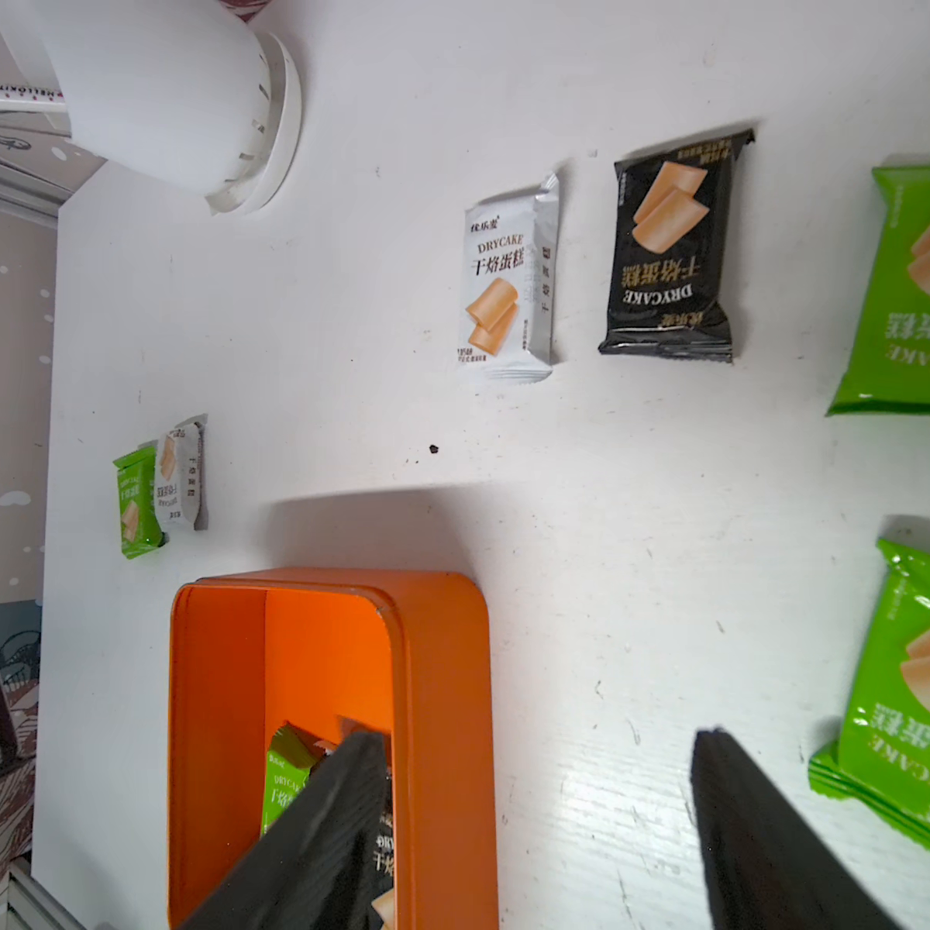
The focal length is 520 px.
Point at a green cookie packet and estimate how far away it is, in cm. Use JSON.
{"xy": [140, 531], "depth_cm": 41.9}
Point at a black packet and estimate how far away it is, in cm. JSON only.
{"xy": [667, 321], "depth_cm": 19.6}
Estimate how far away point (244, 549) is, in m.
0.364
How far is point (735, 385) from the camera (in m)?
0.196
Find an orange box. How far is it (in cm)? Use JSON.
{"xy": [306, 647], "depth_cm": 32.0}
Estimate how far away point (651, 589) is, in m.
0.209
